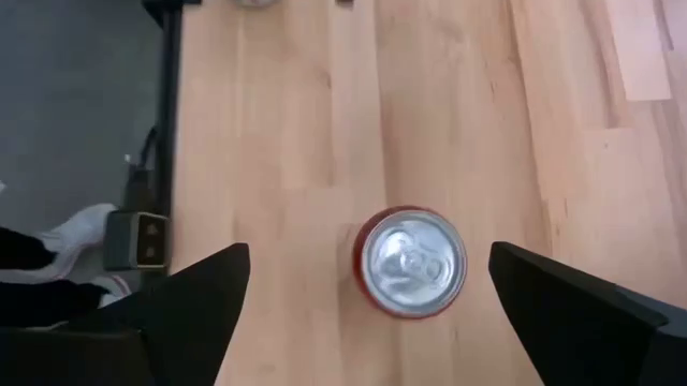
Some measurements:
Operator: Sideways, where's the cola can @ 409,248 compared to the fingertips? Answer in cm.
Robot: right: 2.5cm
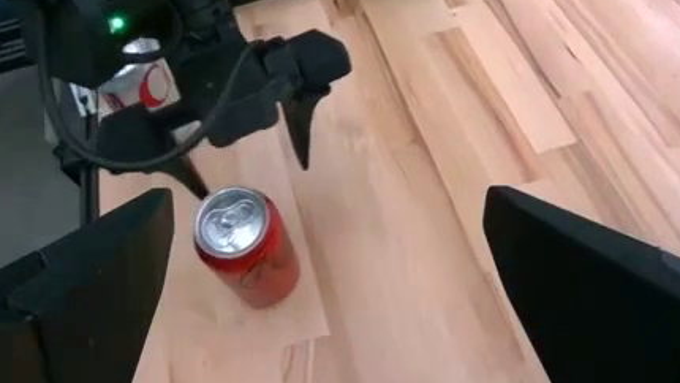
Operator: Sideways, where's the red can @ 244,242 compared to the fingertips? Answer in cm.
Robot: left: 3.9cm
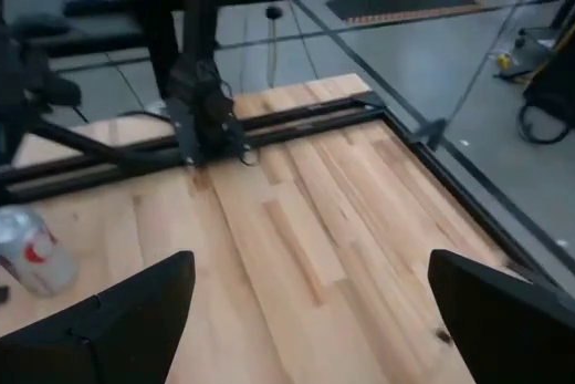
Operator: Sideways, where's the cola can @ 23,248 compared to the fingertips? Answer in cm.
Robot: left: 31.0cm
